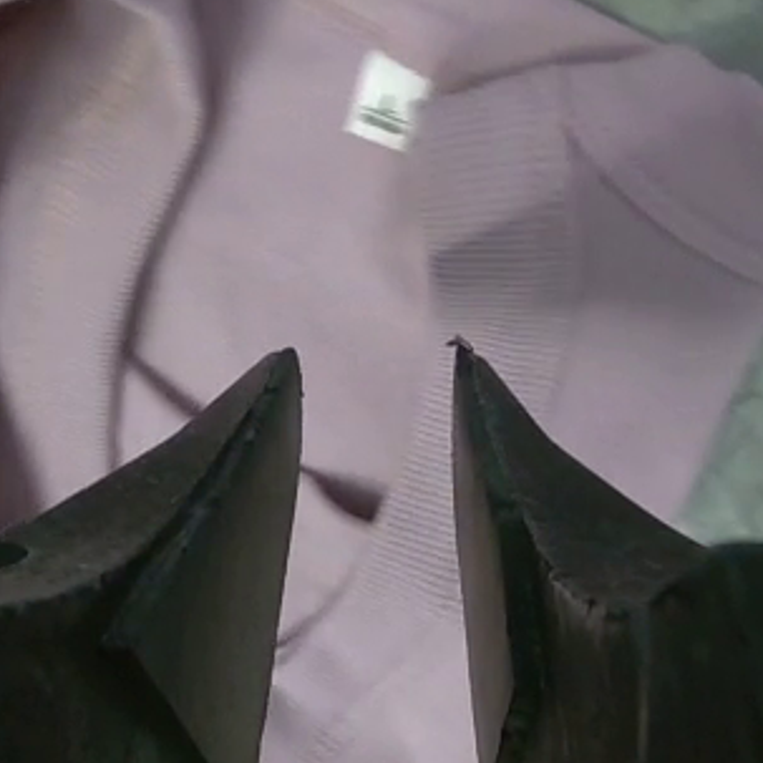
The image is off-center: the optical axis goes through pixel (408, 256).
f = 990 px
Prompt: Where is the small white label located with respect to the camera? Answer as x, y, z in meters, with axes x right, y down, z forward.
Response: (-0.003, -0.030, 0.179)

